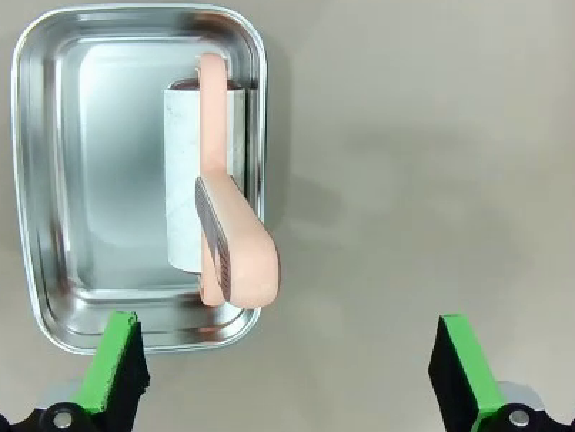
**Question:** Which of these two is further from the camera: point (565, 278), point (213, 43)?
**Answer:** point (565, 278)

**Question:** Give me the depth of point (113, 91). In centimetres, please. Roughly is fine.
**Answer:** 28

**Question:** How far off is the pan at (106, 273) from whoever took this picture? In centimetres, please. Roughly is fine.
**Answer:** 31

